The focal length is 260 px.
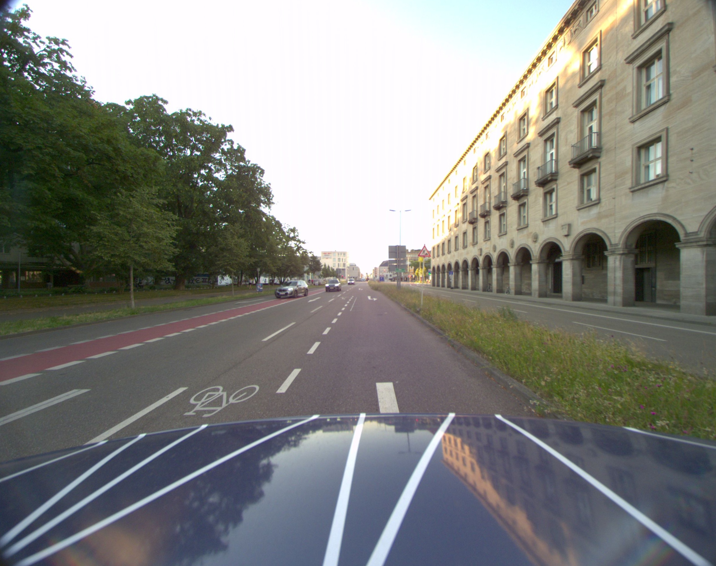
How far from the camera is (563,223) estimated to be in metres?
19.2

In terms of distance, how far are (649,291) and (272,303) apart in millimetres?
25620

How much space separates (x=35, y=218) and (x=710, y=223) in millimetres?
28473

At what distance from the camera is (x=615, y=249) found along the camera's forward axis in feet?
49.8

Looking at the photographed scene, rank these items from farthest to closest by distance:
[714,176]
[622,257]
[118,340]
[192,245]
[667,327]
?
[192,245], [622,257], [714,176], [667,327], [118,340]

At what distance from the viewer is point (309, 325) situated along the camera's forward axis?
992cm

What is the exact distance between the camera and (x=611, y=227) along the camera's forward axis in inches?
605

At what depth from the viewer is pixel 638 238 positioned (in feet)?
47.5

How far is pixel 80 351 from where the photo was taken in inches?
272

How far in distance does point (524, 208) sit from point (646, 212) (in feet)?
39.2

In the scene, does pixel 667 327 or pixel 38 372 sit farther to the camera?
pixel 667 327

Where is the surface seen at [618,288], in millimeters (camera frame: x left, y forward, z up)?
(-15154, 15009, -331)

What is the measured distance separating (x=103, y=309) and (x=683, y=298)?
3004cm

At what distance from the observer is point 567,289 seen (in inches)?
745

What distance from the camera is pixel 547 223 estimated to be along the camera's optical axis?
20988 millimetres

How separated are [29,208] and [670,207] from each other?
29540mm

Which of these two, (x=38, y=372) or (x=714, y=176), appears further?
(x=714, y=176)

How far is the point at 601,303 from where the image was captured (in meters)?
17.2

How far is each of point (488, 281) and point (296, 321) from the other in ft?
95.2

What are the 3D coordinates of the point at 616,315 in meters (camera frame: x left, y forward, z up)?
(-12.97, 12.99, -1.65)

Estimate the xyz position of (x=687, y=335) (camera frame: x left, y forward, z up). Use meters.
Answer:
(-10.64, 8.31, -1.71)

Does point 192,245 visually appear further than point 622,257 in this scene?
Yes

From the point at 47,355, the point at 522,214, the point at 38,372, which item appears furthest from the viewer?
the point at 522,214
